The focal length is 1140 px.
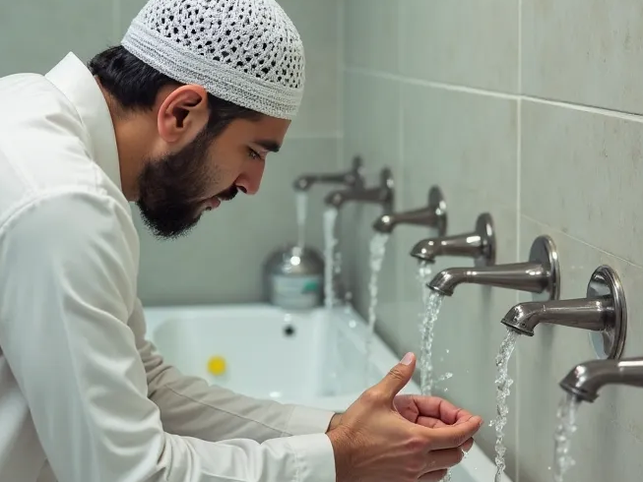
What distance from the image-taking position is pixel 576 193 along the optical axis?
134 centimetres

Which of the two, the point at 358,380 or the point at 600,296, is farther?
the point at 358,380

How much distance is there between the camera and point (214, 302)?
9.22ft

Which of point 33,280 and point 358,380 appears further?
point 358,380

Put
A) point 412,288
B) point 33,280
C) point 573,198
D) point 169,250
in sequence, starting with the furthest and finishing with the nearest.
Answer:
point 169,250
point 412,288
point 573,198
point 33,280

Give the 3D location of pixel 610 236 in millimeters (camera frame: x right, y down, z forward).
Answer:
(311, -5, 1241)

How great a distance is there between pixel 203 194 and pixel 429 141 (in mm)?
648

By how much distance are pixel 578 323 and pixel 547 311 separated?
6 cm

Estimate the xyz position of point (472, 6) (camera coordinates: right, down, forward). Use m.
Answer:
(0.23, -0.35, 1.73)

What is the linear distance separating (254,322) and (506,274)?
4.30ft

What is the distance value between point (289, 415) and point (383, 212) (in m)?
0.88

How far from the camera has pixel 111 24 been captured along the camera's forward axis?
2683 mm

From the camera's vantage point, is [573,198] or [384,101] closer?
[573,198]

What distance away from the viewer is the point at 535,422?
1.48 metres

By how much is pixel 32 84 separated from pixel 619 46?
2.19 feet

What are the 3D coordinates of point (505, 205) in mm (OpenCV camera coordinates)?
(254, -50, 1585)

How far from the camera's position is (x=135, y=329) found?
162cm

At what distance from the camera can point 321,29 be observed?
277cm

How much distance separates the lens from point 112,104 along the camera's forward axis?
4.53ft

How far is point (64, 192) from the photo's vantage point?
1143 millimetres

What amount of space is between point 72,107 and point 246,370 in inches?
53.6

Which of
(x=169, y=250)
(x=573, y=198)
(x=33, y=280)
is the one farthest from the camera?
(x=169, y=250)

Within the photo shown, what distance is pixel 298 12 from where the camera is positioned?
9.03ft
